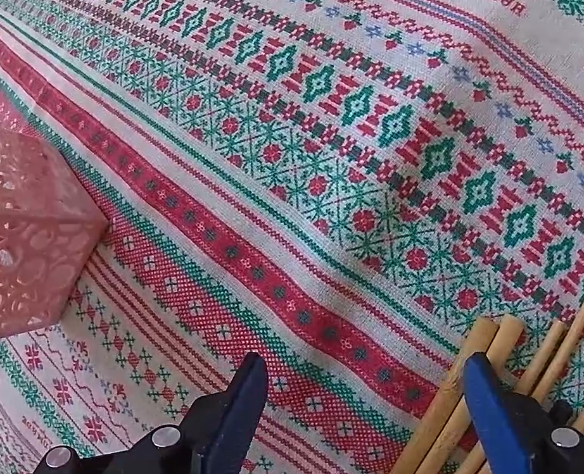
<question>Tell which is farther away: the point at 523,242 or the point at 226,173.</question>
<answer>point at 226,173</answer>
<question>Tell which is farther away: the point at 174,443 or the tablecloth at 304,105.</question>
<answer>tablecloth at 304,105</answer>
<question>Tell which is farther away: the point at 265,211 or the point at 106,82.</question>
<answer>point at 106,82</answer>
